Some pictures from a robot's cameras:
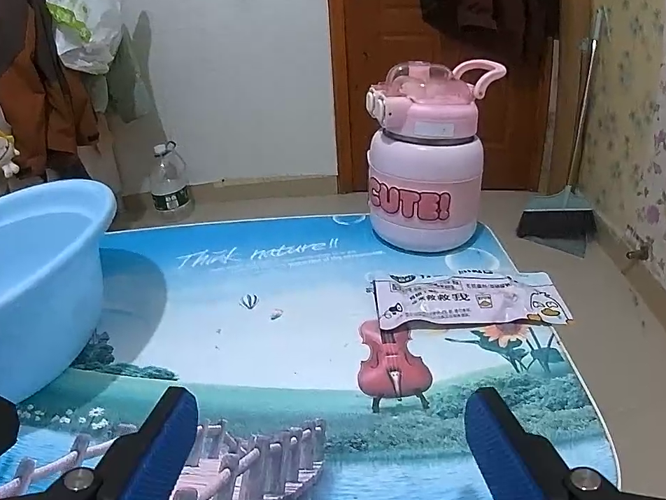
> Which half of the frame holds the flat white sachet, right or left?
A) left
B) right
B
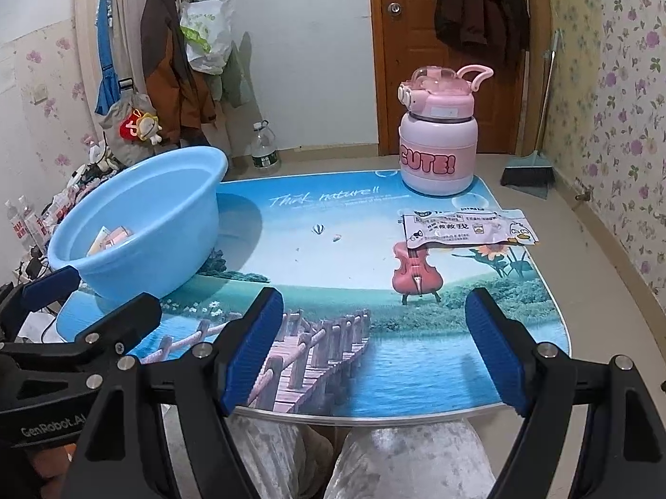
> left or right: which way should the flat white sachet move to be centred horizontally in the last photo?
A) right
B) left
B
